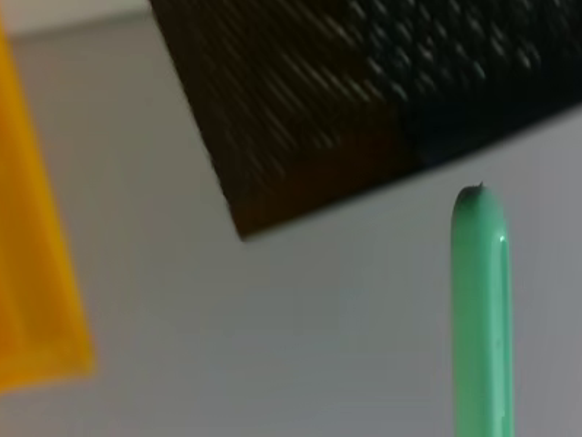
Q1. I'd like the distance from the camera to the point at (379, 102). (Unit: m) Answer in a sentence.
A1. The depth of the point at (379, 102) is 0.140 m.

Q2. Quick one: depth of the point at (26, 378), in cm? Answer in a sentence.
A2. Looking through the camera, the point at (26, 378) is about 31.5 cm away.

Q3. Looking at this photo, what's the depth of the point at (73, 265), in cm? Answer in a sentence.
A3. The range from the camera to the point at (73, 265) is 33.5 cm.

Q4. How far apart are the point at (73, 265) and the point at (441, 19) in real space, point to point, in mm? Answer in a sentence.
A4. The point at (73, 265) and the point at (441, 19) sit about 223 mm from each other.

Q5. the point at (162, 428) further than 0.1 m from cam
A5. Yes.

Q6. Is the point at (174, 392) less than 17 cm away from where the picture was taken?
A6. No.

